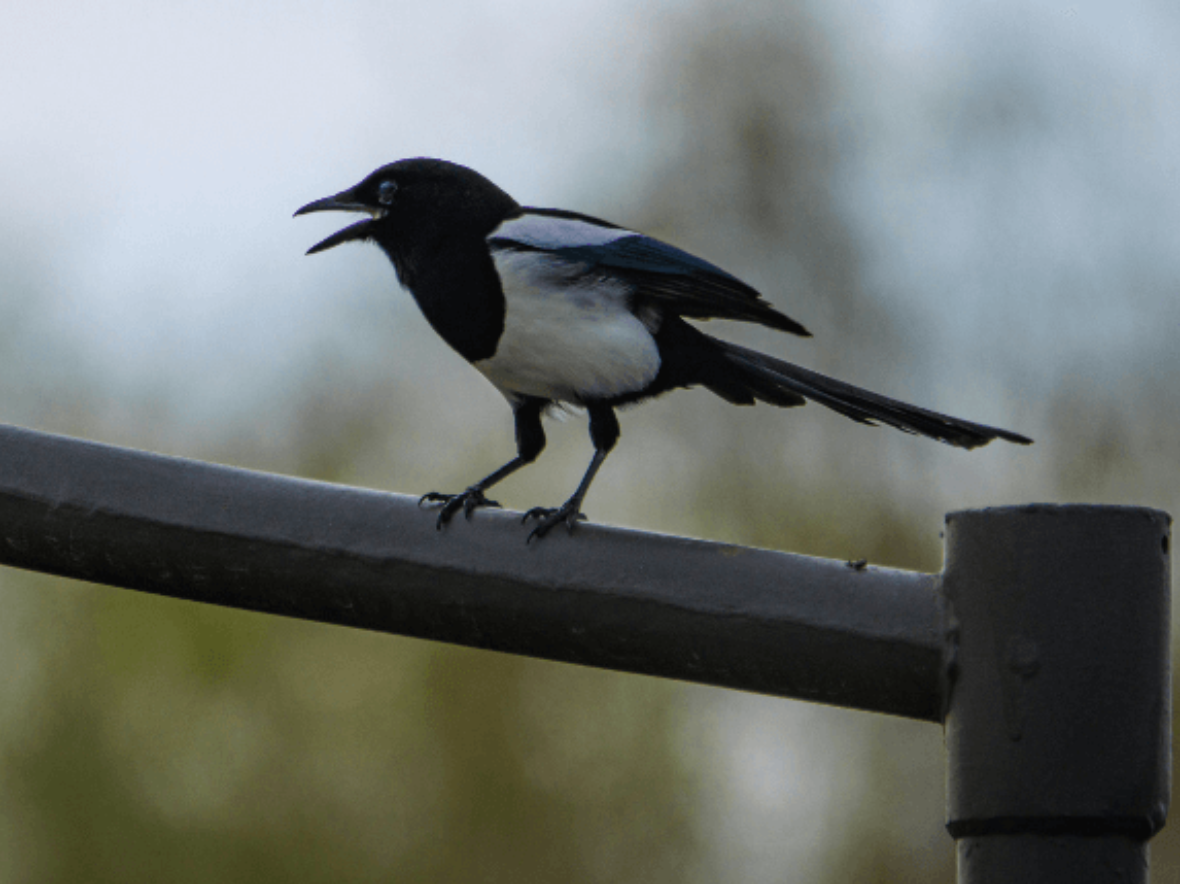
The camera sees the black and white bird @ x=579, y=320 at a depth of 119.9 centimeters.
